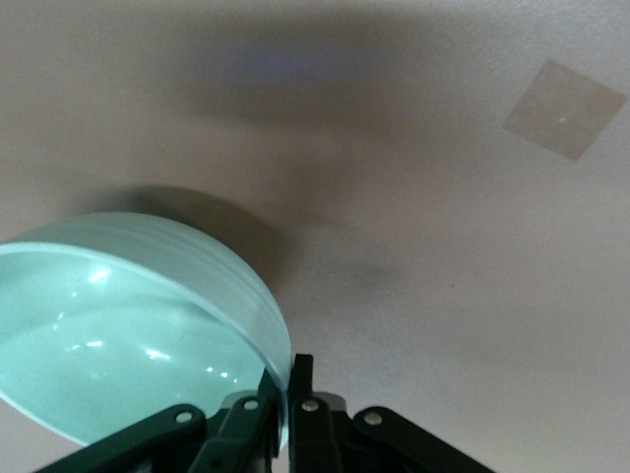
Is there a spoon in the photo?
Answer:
No, there is no spoon in view.
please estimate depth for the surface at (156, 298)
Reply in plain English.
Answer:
The surface at (156, 298) sits about 7.0 in away.
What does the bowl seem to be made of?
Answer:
It looks like it is made of smooth, shiny plastic or a glazed ceramic.
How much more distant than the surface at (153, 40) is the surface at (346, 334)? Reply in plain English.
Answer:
The surface at (346, 334) is farther by 2.3 in.
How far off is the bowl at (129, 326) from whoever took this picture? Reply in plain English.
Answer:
Approximately 7.1 in.
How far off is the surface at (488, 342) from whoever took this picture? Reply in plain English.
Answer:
Roughly 7.1 in from the viewpoint.
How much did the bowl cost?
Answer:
I can't tell the bowl's price from the photo.
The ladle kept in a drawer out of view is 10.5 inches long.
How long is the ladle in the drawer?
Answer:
10.5 inches
